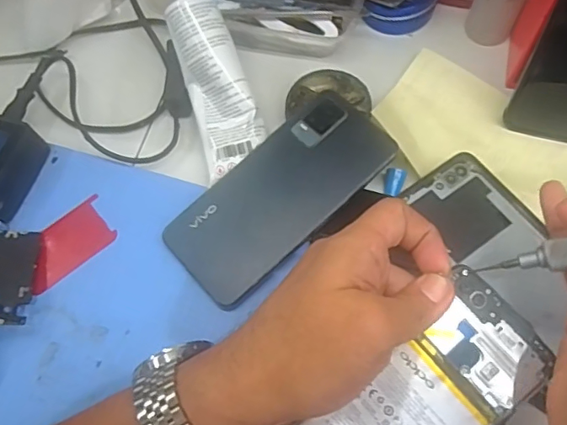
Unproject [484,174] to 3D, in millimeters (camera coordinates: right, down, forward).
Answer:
(137, -26, 360)

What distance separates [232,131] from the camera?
37.5cm

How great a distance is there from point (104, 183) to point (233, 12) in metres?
0.173

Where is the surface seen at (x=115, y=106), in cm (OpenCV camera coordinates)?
(-13.1, -8.3, 40.7)

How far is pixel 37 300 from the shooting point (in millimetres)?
341

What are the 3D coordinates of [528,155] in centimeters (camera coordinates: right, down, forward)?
(17.5, -4.1, 38.0)

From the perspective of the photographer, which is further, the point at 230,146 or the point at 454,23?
the point at 454,23

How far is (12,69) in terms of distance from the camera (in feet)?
1.383

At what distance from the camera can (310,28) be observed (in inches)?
16.38

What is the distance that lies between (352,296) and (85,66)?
0.318 metres

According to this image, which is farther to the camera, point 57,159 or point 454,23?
point 454,23

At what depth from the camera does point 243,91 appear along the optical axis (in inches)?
14.63

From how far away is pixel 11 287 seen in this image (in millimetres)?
332

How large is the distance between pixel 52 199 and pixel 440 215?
270 millimetres

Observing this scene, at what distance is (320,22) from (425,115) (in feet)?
0.357

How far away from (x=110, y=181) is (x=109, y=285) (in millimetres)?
82

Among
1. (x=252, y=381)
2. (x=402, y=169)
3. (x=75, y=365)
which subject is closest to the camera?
(x=252, y=381)

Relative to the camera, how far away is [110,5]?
1.481ft

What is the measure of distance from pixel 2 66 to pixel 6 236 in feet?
0.526

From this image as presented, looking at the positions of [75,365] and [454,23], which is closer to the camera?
[75,365]

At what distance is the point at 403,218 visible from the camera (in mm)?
270

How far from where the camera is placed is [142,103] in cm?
41.0

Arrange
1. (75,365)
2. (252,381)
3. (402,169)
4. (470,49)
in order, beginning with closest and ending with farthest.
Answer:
(252,381)
(75,365)
(402,169)
(470,49)
